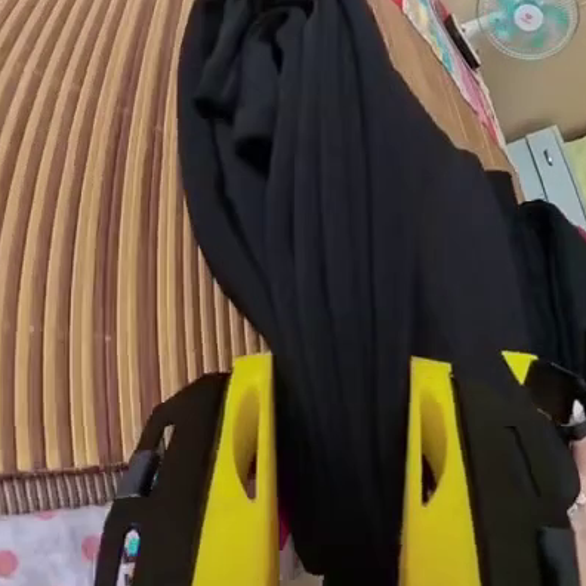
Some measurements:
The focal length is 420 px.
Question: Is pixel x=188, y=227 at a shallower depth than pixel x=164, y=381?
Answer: no

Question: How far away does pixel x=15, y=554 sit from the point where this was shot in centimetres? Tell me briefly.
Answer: Looks like 8.4 cm.

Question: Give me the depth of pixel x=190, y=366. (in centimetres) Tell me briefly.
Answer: Close to 14.5 cm.

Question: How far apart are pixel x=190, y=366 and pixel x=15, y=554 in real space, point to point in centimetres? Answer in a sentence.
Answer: My estimate is 8.3 cm.

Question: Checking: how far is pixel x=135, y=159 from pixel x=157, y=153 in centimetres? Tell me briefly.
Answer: Around 1.2 cm, point to point.

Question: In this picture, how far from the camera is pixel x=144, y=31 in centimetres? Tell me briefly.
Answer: Depth: 18.2 cm.

